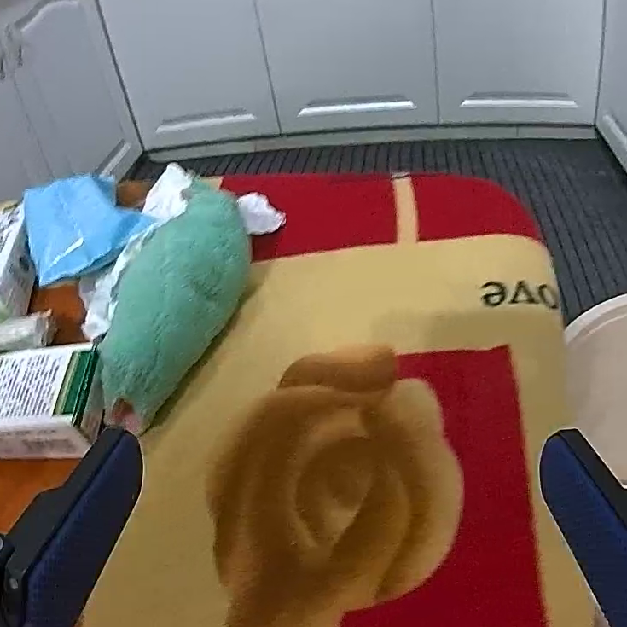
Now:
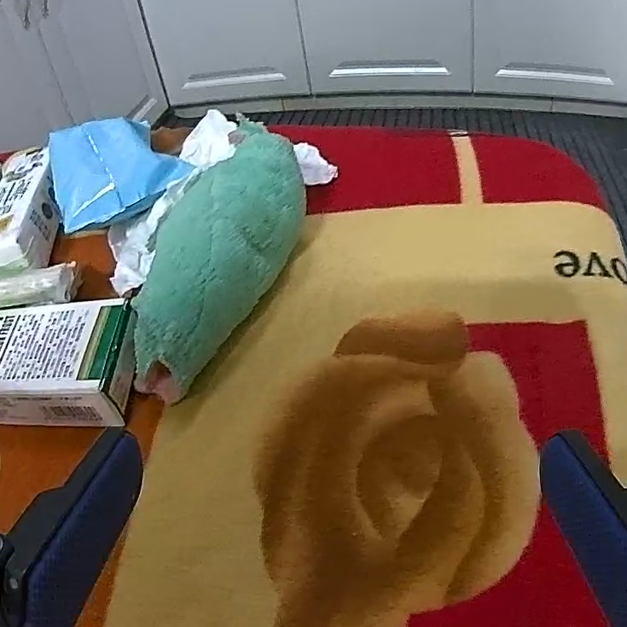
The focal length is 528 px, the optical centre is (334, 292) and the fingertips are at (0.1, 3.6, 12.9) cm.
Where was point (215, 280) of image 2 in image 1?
[169, 325]
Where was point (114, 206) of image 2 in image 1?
[83, 259]
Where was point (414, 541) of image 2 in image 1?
[346, 548]
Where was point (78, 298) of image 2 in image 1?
[54, 343]
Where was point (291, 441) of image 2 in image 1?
[239, 464]
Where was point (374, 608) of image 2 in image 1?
[313, 608]
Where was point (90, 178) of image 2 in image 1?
[62, 234]
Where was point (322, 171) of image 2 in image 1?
[269, 219]
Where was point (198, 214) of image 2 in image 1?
[153, 267]
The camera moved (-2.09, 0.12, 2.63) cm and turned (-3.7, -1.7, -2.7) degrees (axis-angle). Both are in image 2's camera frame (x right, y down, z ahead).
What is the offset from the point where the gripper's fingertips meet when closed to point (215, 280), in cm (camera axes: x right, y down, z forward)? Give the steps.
Same point in image 1: (169, 325)
Lens distortion: too large to triangulate
Estimated depth ≈ 20.9 cm
Right of the camera = (x - centre x) · depth / focal length = (215 - 334) · 20.9 / 528 = -4.7 cm
Down from the camera = (y - centre y) · depth / focal length = (280 - 292) · 20.9 / 528 = -0.5 cm
Offset = (right, down, depth) - fingertips = (-4.7, -0.5, 20.9) - (0.1, 3.6, 12.9) = (-4.8, -4.1, 8.0) cm
Would closing now pinch that exact spot? no
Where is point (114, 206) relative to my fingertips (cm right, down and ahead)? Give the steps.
Same point in image 1: (83, 259)
Lens distortion: too large to triangulate
Estimated depth ≈ 26.5 cm
Right of the camera ≈ -11.9 cm
Down from the camera ≈ -4.7 cm
Offset = (right, down, depth) - fingertips = (-11.9, -4.7, 26.5) - (0.1, 3.6, 12.9) = (-12.0, -8.3, 13.6) cm
Would closing now pinch that exact spot? no
